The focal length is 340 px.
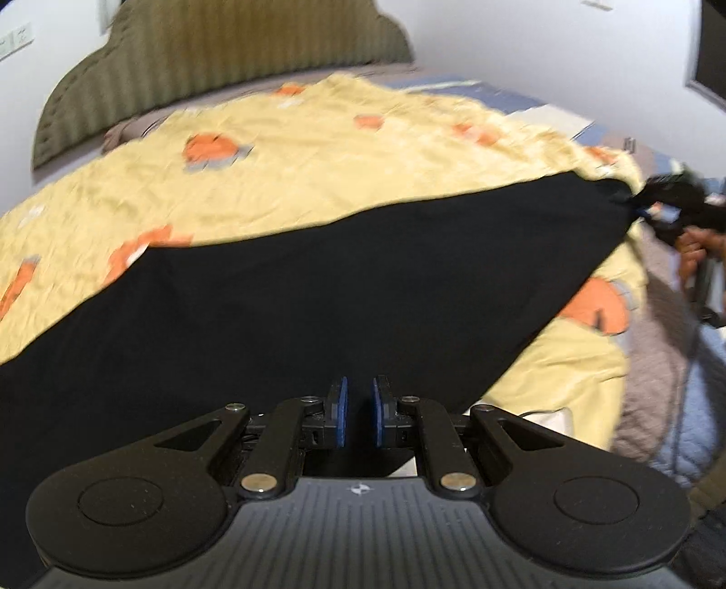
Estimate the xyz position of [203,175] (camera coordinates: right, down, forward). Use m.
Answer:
(-0.197, -0.160, 0.377)

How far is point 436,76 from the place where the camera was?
4.206ft

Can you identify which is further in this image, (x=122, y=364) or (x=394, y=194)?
(x=394, y=194)

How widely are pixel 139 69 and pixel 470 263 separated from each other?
1322mm

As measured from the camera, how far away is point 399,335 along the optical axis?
19.9 centimetres

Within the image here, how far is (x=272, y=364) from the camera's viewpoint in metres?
0.18

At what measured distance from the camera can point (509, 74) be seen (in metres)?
1.46

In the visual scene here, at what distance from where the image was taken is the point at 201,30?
0.89m

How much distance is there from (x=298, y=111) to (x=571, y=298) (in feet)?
1.88

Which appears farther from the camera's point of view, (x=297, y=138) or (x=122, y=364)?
(x=297, y=138)

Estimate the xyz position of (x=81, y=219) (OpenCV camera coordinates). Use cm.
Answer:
(-36.0, -10.6, 32.2)

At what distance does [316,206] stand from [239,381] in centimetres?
20.3

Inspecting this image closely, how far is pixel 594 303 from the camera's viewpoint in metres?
0.23

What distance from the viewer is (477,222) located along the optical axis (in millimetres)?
298

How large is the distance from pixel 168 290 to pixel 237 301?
59mm

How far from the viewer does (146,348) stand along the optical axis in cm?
17.8

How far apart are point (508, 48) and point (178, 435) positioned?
213.9 centimetres

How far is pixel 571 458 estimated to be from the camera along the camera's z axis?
6.0 centimetres

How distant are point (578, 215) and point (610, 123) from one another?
158.3 centimetres

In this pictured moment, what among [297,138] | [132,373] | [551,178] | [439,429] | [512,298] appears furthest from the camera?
[297,138]

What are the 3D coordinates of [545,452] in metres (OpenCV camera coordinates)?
(0.042, 0.034, 0.064)

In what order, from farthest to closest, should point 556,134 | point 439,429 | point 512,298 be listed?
point 556,134, point 512,298, point 439,429

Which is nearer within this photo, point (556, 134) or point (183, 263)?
point (183, 263)
